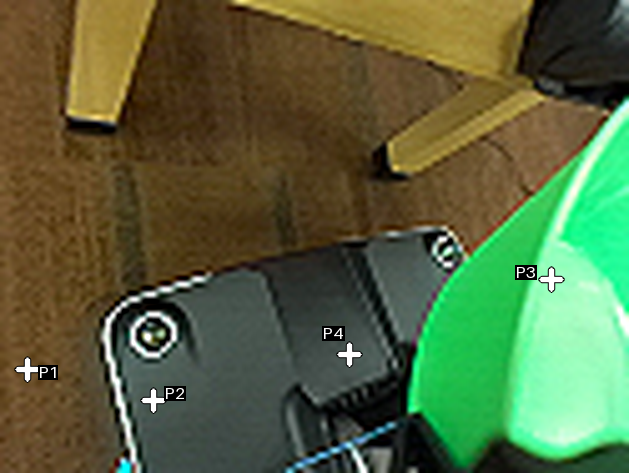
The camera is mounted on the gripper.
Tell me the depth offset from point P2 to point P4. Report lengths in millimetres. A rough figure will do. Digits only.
155
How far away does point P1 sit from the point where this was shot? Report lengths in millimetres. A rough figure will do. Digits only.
783
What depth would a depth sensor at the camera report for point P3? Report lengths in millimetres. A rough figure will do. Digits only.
166
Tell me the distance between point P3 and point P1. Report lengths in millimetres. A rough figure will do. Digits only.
852
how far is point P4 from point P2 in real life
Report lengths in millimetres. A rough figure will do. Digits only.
300
